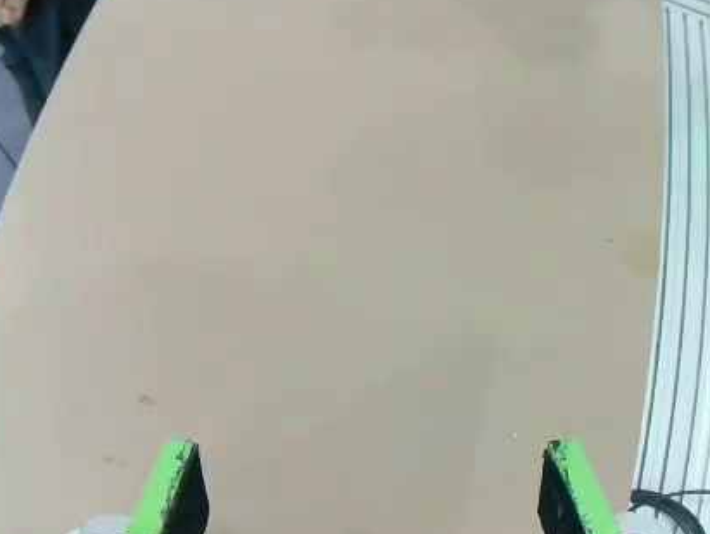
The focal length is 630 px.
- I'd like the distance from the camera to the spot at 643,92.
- Roughly 571 mm.
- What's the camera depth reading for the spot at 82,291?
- Roughly 499 mm.
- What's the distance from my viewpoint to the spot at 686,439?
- Roughly 611 mm.
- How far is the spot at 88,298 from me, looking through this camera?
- Roughly 497 mm.
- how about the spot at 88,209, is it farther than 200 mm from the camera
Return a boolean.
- True
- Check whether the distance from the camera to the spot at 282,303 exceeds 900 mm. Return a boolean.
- False
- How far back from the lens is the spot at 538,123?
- Roughly 555 mm.
